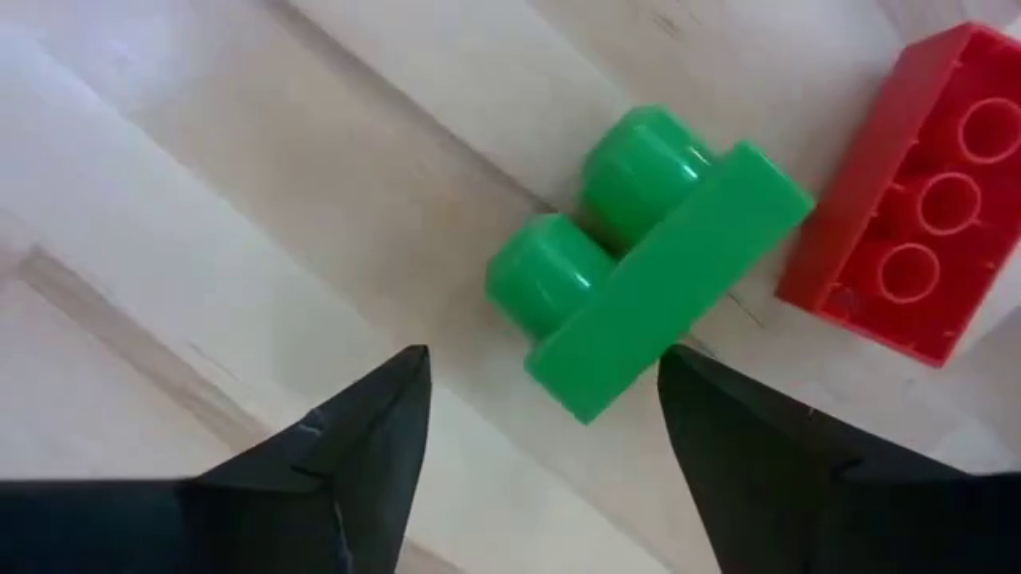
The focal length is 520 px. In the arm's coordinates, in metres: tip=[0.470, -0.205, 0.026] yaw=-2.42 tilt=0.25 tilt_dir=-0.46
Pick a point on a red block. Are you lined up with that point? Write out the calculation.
Red block: at (910, 239)
Going straight down, the gripper lands at: (557, 369)
Error right in the picture ≈ 0.074 m
Error up in the picture ≈ 0.028 m
Picture right, in the arm's axes = (cos(yaw), sin(yaw)) = (cos(-2.42), sin(-2.42)) = (-0.751, -0.661)
Picture up, in the arm's axes = (-sin(yaw), cos(yaw)) = (0.661, -0.751)
Move = error right · picture right + error up · picture up = 0.074 · (-0.751, -0.661) + 0.028 · (0.661, -0.751) = (-0.037, -0.070) m
Target = tip + move = (0.470, -0.205) + (-0.037, -0.070) = (0.433, -0.275) m
Length of the move = √((-0.037)² + (-0.070)²) = 0.079 m
Lined up (within 0.02 m)? 0.079 ≥ 0.02, so no
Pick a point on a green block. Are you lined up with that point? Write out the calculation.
Green block: at (648, 262)
Going straight down, the gripper lands at: (557, 369)
Error right in the picture ≈ 0.018 m
Error up in the picture ≈ 0.023 m
Picture right, in the arm's axes = (cos(yaw), sin(yaw)) = (cos(-2.42), sin(-2.42)) = (-0.751, -0.661)
Picture up, in the arm's axes = (-sin(yaw), cos(yaw)) = (0.661, -0.751)
Move = error right · picture right + error up · picture up = 0.018 · (-0.751, -0.661) + 0.023 · (0.661, -0.751) = (0.002, -0.029) m
Target = tip + move = (0.470, -0.205) + (0.002, -0.029) = (0.472, -0.234) m
Length of the move = √(0.002² + (-0.029)²) = 0.029 m
Lined up (within 0.02 m)? 0.029 ≥ 0.02, so no
